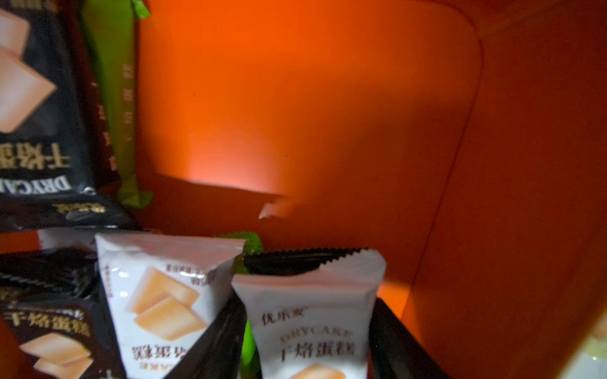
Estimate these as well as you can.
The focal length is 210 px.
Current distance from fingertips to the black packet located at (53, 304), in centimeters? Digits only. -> 9.6
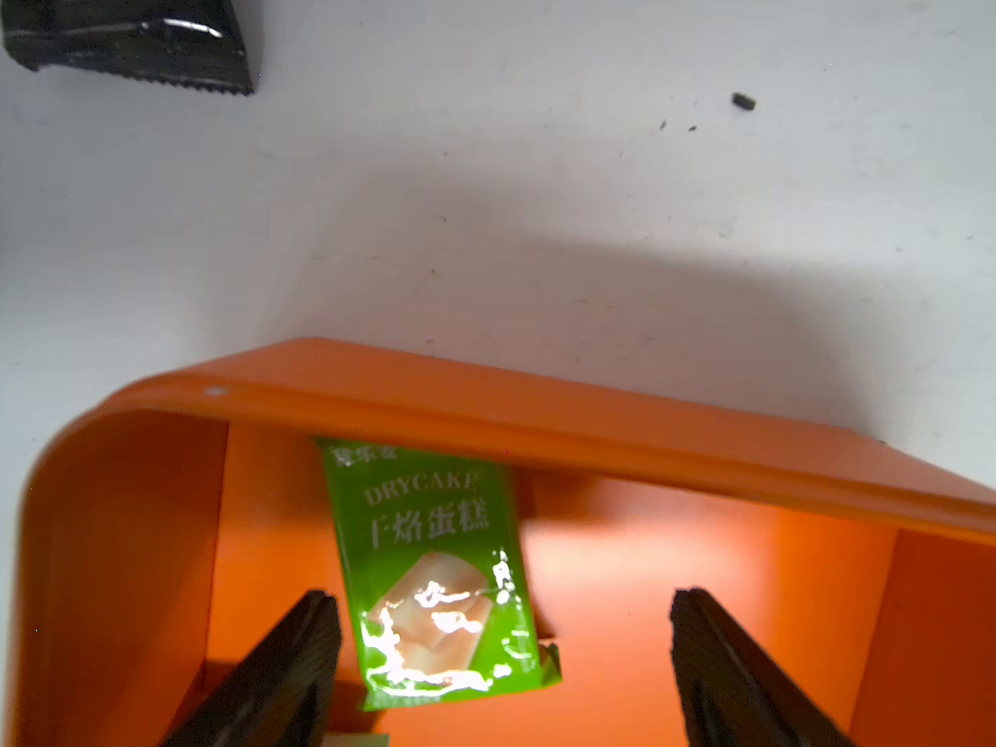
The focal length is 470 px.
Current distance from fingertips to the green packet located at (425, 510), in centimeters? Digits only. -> 2.9
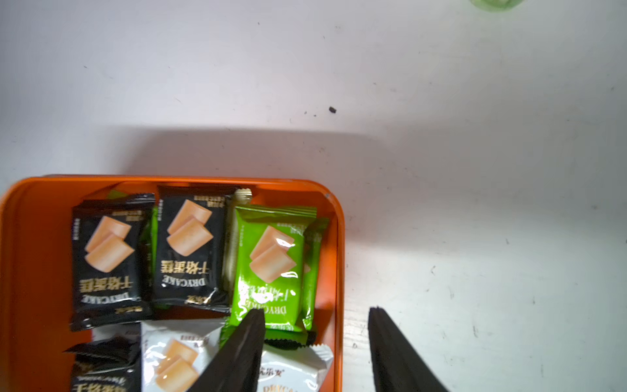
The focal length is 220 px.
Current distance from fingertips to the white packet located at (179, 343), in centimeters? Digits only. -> 9.9
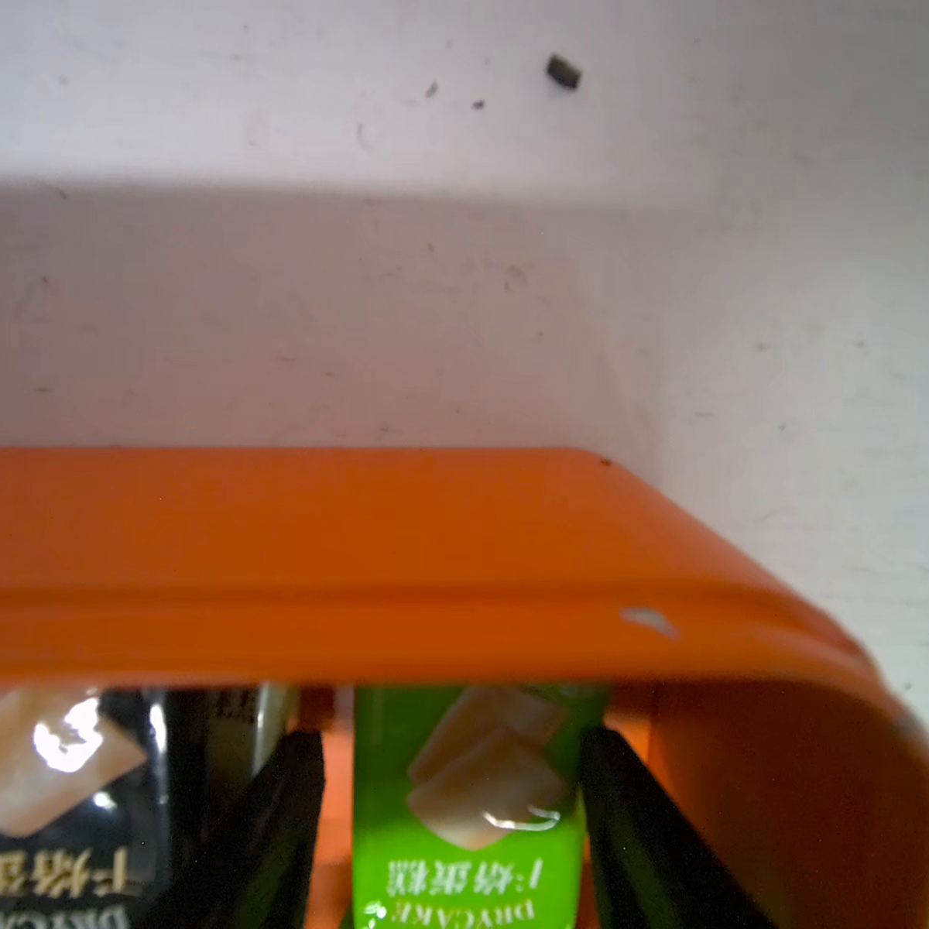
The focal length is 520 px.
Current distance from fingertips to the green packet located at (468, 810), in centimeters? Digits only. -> 1.6
